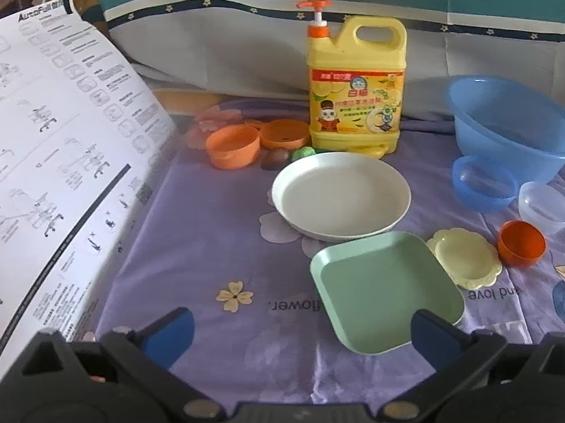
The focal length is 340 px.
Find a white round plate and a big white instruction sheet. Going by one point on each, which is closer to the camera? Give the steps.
White round plate: at (332, 196), depth ≈ 47.7 cm
Big white instruction sheet: at (52, 141), depth ≈ 40.8 cm
Depths: 40.8 < 47.7
Closer to the camera: big white instruction sheet
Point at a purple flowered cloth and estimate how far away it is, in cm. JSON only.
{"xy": [212, 250], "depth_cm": 41.4}
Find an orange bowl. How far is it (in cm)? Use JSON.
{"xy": [521, 243], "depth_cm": 37.0}
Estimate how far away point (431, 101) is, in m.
0.595
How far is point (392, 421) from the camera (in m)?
0.057
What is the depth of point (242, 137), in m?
0.577
